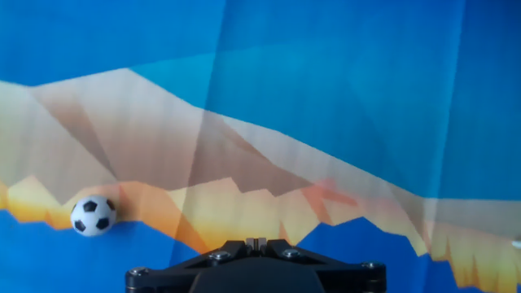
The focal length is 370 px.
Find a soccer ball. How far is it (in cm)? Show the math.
Location: (93, 215)
Endpoints: (93, 195), (93, 235)
Size in pixels = 235 - 195 = 40 px
Real size ~ 3.3 cm
Distance = focal length * real size / size in pixels = 370 * 3.3 / 40 = 30.5 cm
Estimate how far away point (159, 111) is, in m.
0.344
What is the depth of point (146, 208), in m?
0.338
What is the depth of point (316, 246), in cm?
34.0
